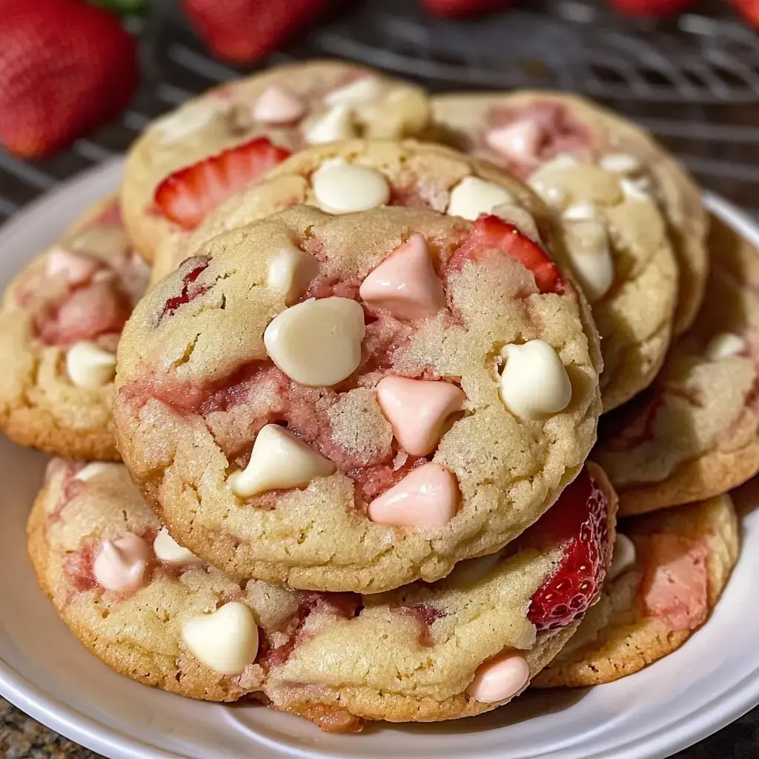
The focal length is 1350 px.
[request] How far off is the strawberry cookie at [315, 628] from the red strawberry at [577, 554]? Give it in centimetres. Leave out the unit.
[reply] 3.9
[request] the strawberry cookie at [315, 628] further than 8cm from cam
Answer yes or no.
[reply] yes
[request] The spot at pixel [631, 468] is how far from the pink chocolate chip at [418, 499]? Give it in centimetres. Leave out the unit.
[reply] 4.7
